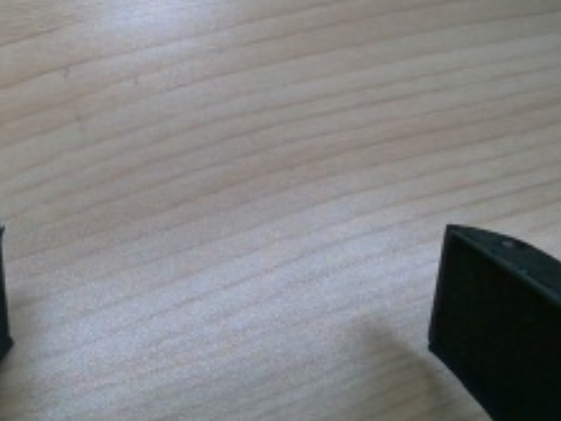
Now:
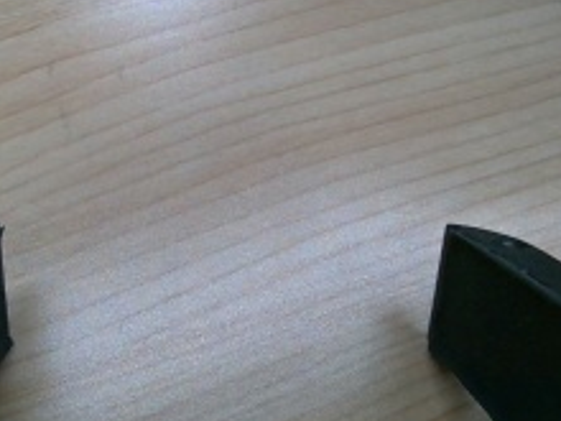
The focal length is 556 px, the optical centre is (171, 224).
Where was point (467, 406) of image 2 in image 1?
[470, 420]
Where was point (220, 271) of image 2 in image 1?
[233, 279]
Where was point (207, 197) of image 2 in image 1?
[221, 205]
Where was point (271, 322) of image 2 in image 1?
[282, 331]
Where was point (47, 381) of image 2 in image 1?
[59, 381]
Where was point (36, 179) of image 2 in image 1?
[52, 181]
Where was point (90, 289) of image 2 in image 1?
[104, 291]
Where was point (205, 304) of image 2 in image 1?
[217, 311]
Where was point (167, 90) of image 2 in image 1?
[182, 98]
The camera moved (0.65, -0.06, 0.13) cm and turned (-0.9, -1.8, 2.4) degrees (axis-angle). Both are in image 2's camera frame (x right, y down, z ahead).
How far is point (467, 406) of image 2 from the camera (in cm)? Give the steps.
Match in image 1: (470, 420)
Lens distortion: small
Corrected for the turn = (470, 420) rotated by (0.9, 1.8, -2.4) degrees = (499, 400)
Shift in x = 499 - 467 = 32 px
Pixels from centre = 499 - 171 = 328 px
Depth = (focal length * move right - pixels from centre * move ahead) / shift = (556 * 0.65 - 328 * 0.13) / 32 = (361.4 - 42.64) / 32 = 318.76 / 32 = 10.0 cm
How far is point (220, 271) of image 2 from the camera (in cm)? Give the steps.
Match in image 1: (233, 279)
Lens distortion: small
Corrected for the turn = (233, 279) rotated by (0.9, 1.8, -2.4) degrees = (253, 267)
Shift in x = 253 - 220 = 33 px
Pixels from centre = 253 - 171 = 82 px
Depth = (focal length * move right - pixels from centre * move ahead) / shift = (556 * 0.65 - 82 * 0.13) / 33 = (361.4 - 10.66) / 33 = 350.74 / 33 = 10.6 cm
